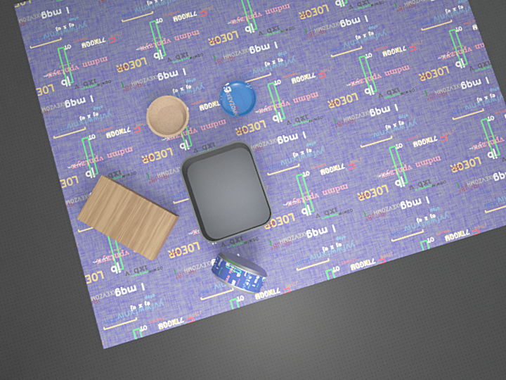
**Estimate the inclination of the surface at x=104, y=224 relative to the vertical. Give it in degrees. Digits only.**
90

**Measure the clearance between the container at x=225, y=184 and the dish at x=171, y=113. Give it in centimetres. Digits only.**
5.0

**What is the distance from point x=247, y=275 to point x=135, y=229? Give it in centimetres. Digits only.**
20.5

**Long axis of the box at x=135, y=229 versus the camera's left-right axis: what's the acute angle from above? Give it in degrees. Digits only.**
29

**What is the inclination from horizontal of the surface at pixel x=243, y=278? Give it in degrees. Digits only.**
11

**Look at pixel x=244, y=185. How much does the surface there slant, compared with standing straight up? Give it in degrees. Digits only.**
90

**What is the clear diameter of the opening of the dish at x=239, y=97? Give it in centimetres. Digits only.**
6.1

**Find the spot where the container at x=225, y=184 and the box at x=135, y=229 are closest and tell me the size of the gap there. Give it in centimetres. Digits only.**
3.2

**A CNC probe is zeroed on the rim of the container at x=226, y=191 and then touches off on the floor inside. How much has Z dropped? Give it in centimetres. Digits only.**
4.4

